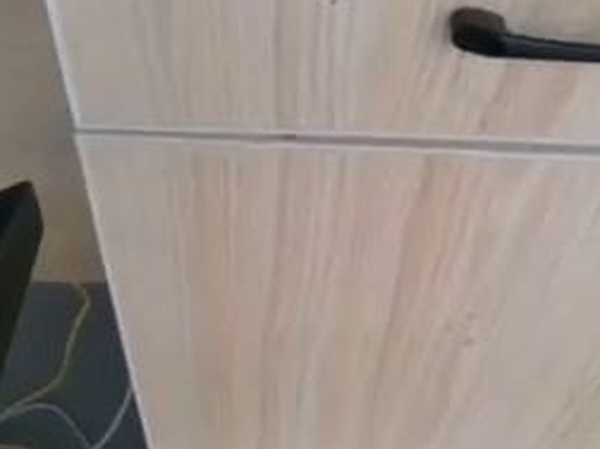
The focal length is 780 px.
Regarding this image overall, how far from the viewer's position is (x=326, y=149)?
0.391 meters

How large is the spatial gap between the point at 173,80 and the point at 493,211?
0.183 meters

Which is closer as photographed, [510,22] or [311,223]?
[510,22]

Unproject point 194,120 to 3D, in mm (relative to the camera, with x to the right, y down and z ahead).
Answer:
(-51, -50, 381)

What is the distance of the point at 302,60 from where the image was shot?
1.155ft

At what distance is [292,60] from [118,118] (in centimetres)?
9.2

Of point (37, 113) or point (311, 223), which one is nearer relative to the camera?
point (311, 223)

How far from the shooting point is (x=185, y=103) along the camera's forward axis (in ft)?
1.223

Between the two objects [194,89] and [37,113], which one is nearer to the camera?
[194,89]

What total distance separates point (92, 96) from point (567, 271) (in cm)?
28.4

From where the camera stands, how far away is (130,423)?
1193 mm

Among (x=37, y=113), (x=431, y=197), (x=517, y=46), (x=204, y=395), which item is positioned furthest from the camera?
(x=37, y=113)

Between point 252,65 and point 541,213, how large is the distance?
0.179 m

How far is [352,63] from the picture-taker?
35.3 cm

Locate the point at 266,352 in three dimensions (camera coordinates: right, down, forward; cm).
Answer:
(-2.3, 8.7, 53.5)

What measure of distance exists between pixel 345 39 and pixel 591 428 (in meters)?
0.407

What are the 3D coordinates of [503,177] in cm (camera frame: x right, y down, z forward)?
(10.4, -2.4, 40.5)

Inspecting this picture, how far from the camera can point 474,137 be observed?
38.5cm

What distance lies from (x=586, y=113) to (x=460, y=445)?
348 mm

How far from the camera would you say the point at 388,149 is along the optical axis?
1.283 feet

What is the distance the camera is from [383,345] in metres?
0.524

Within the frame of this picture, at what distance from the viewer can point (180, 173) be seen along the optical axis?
1.337ft

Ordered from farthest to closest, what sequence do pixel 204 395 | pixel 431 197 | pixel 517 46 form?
pixel 204 395 → pixel 431 197 → pixel 517 46
